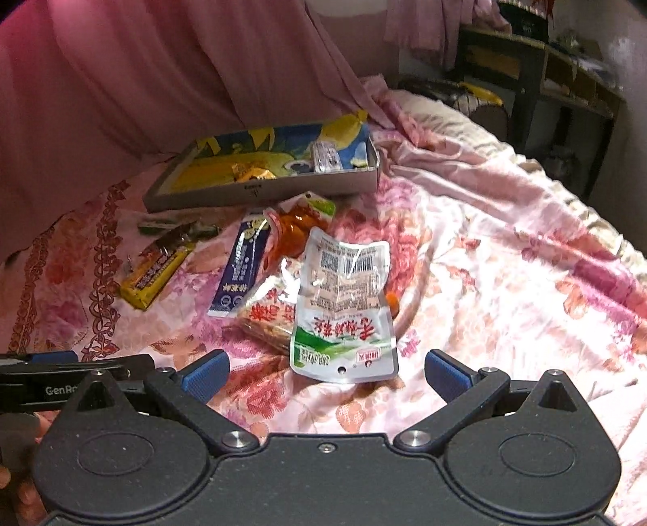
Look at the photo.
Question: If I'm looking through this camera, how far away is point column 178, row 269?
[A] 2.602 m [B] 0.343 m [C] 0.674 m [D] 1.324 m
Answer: B

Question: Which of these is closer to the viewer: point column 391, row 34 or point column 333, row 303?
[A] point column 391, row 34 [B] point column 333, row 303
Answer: B

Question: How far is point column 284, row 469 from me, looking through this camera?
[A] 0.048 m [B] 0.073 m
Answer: A

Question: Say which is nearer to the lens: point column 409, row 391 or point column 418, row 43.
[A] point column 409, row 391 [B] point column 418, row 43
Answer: A

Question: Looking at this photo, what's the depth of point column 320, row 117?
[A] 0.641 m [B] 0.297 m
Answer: A

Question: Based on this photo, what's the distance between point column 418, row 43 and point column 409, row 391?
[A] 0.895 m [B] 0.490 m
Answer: A

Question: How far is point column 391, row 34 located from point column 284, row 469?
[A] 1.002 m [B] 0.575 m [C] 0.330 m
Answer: A

